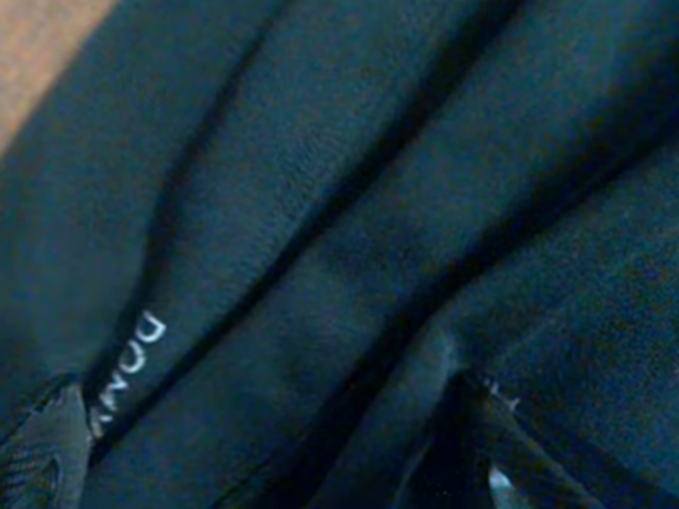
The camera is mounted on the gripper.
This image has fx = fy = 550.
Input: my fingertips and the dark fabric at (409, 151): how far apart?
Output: 56 mm
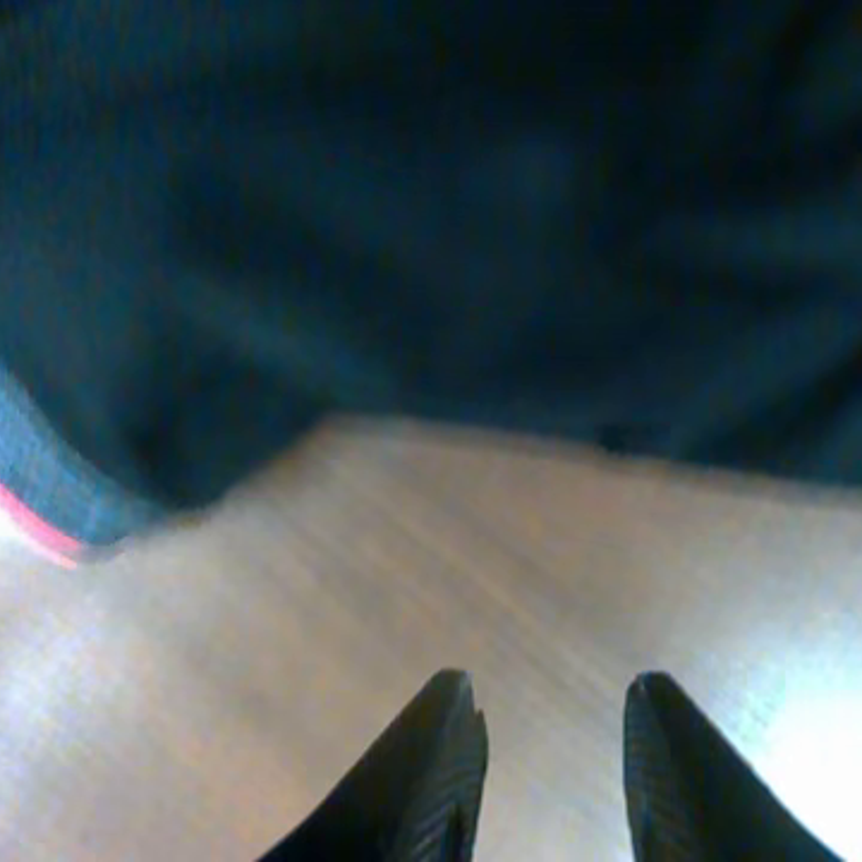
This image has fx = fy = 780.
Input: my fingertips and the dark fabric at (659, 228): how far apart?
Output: 111 mm
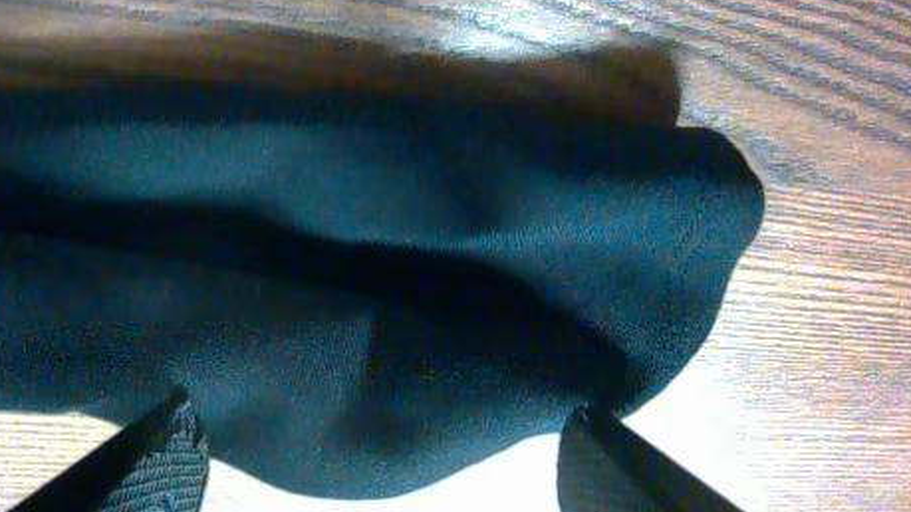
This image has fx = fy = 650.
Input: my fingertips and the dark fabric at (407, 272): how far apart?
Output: 28 mm
